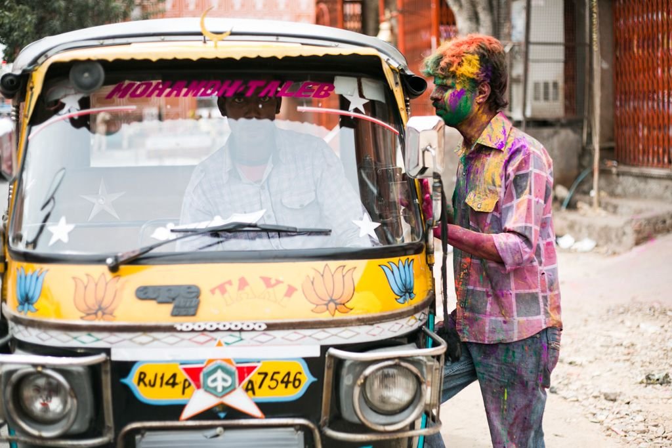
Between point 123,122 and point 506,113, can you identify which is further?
point 506,113

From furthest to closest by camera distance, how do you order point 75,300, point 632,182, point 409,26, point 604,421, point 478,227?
1. point 409,26
2. point 632,182
3. point 604,421
4. point 478,227
5. point 75,300

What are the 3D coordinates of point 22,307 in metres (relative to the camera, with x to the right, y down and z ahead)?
(-1.04, 0.28, 2.64)

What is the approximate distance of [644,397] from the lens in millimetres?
5051

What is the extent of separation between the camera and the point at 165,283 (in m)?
2.54

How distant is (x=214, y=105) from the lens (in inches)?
119

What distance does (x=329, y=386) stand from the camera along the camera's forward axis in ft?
8.20

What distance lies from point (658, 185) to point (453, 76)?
7569mm

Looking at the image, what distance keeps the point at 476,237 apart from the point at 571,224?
7.37m

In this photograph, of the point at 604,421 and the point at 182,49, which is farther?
the point at 604,421

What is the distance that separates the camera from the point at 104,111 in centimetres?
300

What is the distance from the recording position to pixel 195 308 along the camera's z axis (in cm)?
250

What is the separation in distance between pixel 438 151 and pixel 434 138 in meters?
0.07

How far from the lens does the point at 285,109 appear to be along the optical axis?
307 cm

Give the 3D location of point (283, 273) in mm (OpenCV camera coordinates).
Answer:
(-171, 161, 2604)

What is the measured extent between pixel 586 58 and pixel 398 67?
881 cm

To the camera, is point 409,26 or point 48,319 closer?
point 48,319

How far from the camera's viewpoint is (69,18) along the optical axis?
8.65m

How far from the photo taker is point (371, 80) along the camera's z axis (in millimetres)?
3084

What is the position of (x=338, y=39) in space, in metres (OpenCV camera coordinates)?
(0.01, -0.72, 3.11)

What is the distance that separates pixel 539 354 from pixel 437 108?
3.34 ft

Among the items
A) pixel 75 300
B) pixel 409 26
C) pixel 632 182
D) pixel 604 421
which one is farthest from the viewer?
pixel 409 26

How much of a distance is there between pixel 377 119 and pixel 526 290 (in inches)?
34.2
